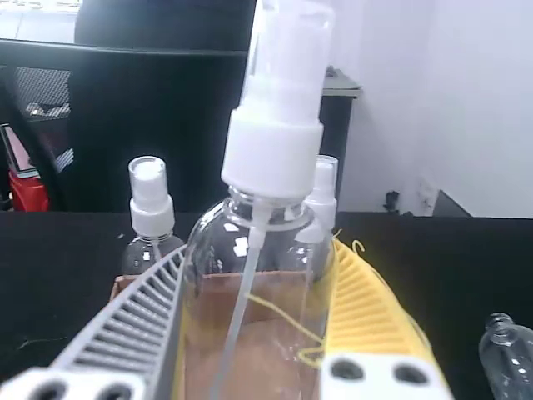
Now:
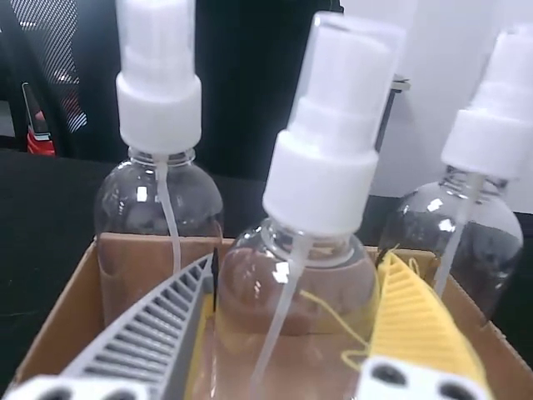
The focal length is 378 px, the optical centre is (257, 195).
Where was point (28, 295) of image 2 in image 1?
[68, 331]
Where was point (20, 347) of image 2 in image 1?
hidden
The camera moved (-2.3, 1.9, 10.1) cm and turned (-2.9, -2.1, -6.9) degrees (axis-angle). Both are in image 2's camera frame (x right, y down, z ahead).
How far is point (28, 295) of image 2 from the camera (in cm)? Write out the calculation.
Match in image 1: (68, 331)
Lens distortion: small
With the camera's turn undone = (68, 331) rotated by (2.9, 2.1, 6.9) degrees = (74, 286)
Shift in x = 74 − 28 = 46 px
Pixels from centre = 74 − 257 = -183 px
Depth = (focal length × move right − pixels from centre × move ahead) / shift = (378 × (-2.3) − (-183) × 10.1) / 46 = (-869.4 − (-1848.3)) / 46 = 978.9 / 46 = 21.3 cm
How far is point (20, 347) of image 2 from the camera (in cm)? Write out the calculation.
Match in image 1: hidden, so can't triangulate
Depth by eye ≈ 18.2 cm
